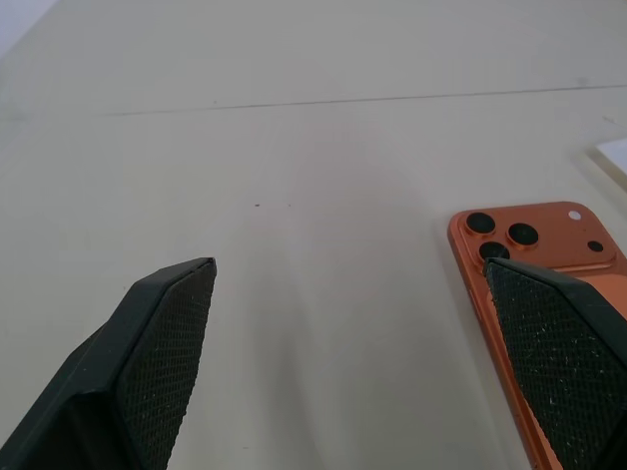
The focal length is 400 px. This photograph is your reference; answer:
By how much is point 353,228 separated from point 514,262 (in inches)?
4.99

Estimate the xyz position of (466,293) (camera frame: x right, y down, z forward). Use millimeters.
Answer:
(75, 29, 192)

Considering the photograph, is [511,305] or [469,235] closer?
[511,305]

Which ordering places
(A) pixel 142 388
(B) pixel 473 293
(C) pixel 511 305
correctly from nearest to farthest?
(A) pixel 142 388
(C) pixel 511 305
(B) pixel 473 293

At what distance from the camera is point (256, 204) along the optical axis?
234 mm

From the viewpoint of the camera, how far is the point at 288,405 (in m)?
0.16

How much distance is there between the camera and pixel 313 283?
196mm

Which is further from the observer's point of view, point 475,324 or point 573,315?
point 475,324

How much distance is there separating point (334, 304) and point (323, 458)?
0.218 feet

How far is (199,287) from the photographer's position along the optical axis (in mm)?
90

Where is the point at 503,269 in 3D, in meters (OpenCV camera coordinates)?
(0.045, 0.008, 0.093)

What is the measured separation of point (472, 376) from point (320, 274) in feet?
0.27

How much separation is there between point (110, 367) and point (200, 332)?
3.4cm

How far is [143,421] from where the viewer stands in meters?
0.06

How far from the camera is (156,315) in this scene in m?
0.07

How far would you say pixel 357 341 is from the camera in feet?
0.57

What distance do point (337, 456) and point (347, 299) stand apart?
6.9 centimetres

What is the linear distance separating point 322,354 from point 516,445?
0.263 ft

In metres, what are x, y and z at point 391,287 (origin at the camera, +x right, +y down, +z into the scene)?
(0.039, 0.026, 0.194)

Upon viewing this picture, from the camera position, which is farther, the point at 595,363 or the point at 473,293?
the point at 473,293

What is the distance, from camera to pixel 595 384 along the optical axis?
62 mm

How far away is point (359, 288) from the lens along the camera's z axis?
0.19 m

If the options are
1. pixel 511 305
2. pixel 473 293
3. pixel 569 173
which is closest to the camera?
pixel 511 305
